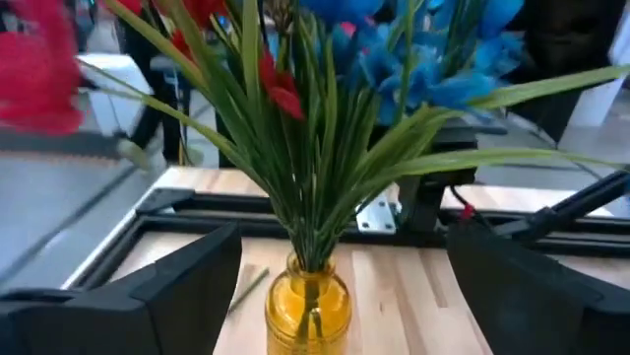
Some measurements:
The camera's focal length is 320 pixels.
Verify: TCP axis passes within 4 cm of the yellow vase at pixel (307, 315). (yes/no)
No
Along the approach direction, how far is the yellow vase at pixel (307, 315) past the fingertips in centimetres?
Depth-wise, along the approach, the yellow vase at pixel (307, 315) lies in front of the fingers by 6.6 cm.
